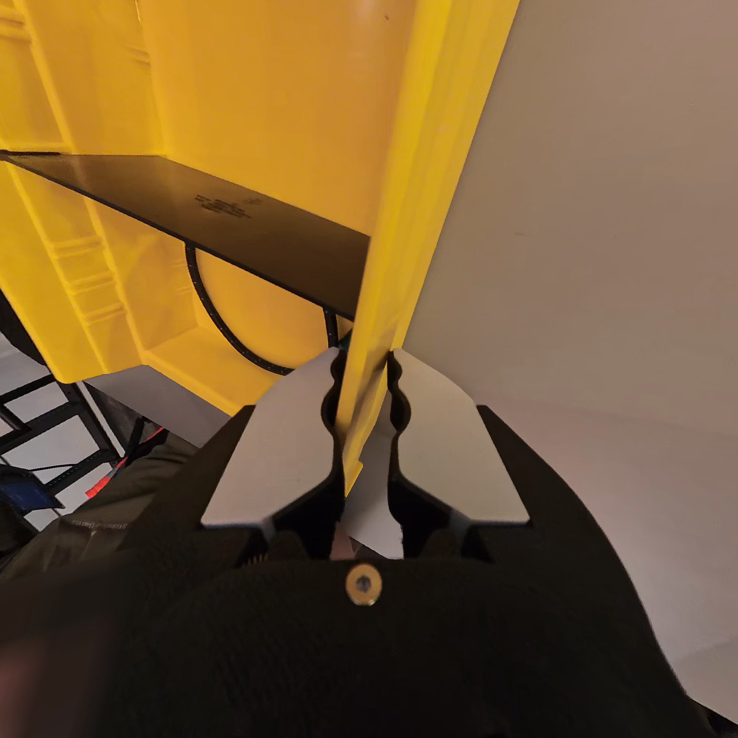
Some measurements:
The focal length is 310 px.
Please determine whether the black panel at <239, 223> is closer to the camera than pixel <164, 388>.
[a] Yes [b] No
a
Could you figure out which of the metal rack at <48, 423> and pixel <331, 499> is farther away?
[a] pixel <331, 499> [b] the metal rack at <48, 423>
b
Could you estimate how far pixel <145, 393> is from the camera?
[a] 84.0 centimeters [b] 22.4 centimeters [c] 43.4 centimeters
c
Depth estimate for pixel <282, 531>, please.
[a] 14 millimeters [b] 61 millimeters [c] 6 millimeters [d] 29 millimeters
b
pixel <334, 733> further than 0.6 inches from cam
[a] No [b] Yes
b
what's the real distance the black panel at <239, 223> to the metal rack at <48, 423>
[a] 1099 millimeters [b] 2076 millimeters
b
